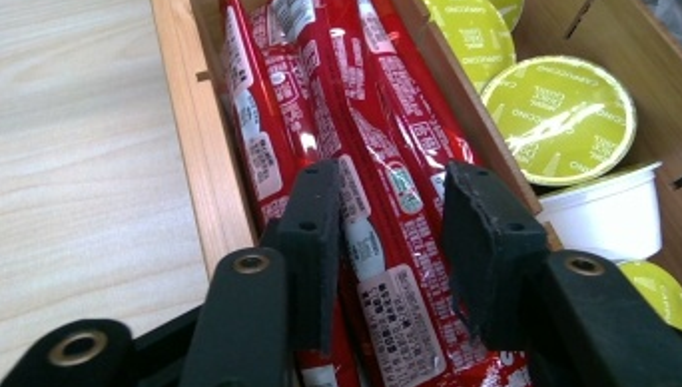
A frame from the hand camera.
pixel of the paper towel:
no paper towel in this image
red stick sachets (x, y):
334,106
